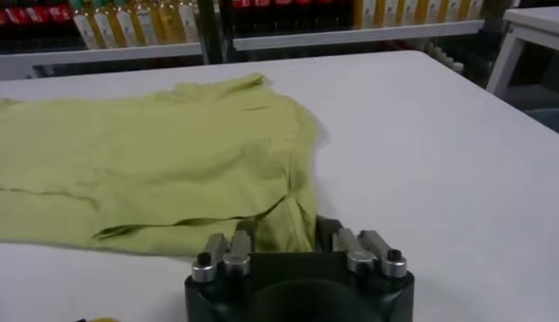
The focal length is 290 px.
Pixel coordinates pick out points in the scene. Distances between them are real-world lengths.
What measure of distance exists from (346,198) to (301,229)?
52 mm

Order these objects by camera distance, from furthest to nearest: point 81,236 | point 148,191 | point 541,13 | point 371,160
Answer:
1. point 541,13
2. point 371,160
3. point 148,191
4. point 81,236

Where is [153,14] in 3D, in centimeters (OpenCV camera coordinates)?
(-43.9, -50.6, 97.4)

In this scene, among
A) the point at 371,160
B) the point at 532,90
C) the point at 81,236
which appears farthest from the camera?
the point at 532,90

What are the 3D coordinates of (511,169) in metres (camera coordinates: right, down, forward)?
(0.223, 0.005, 0.280)

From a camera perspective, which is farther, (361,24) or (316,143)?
(361,24)

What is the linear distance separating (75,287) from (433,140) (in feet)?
1.178

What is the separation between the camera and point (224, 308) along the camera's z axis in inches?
5.24

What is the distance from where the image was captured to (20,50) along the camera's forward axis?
3.353 feet

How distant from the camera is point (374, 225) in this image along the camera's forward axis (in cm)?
23.5

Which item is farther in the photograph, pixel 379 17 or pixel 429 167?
pixel 379 17

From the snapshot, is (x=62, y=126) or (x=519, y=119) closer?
(x=519, y=119)

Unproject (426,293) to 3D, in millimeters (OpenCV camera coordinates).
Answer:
(94, 84, 188)

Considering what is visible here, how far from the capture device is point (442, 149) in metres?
0.312

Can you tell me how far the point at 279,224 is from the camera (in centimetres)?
24.1

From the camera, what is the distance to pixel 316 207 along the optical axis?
9.77 inches

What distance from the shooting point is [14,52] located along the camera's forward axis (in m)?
1.022

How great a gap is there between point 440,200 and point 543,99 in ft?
7.769

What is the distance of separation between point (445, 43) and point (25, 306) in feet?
4.782

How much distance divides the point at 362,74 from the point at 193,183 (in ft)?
1.173

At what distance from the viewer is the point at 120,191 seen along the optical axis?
10.69 inches

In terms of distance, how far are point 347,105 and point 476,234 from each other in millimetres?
238

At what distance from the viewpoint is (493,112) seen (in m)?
0.370
